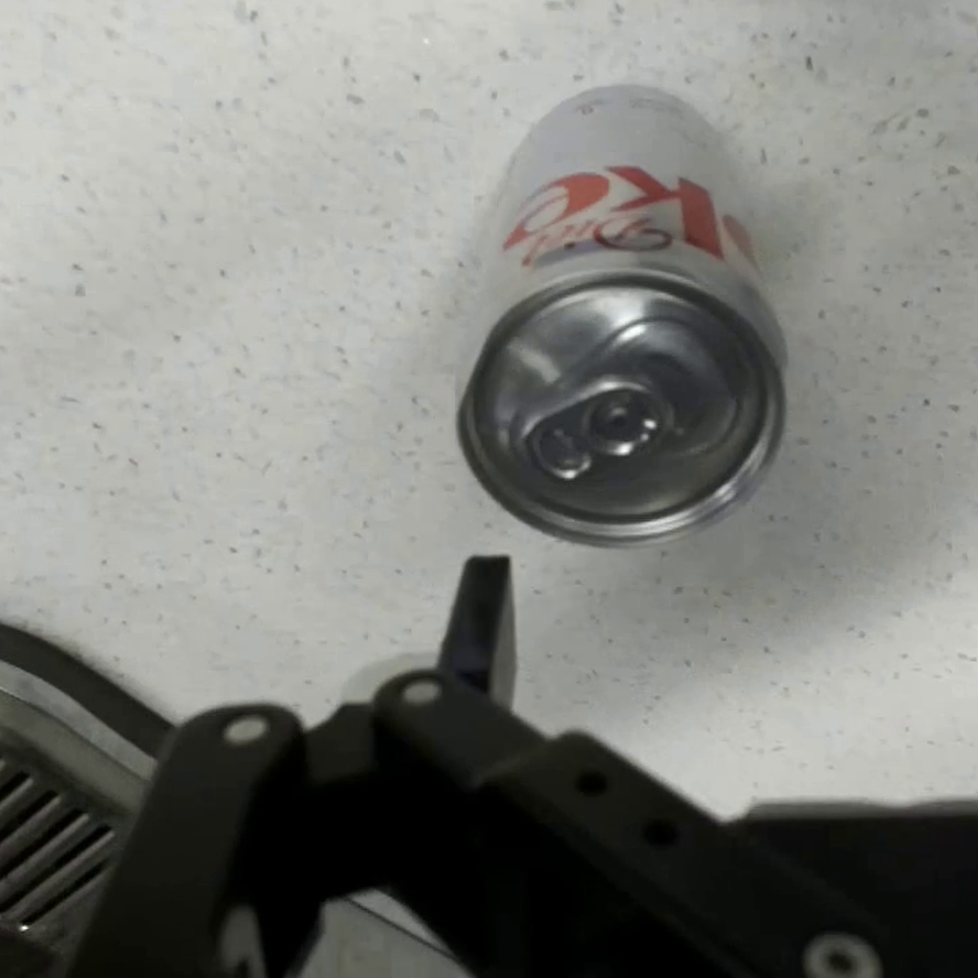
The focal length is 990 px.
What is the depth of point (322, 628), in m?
0.339
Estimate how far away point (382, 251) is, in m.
0.257
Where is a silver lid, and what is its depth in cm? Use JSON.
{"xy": [624, 395], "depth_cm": 15.9}
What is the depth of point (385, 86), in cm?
23.3
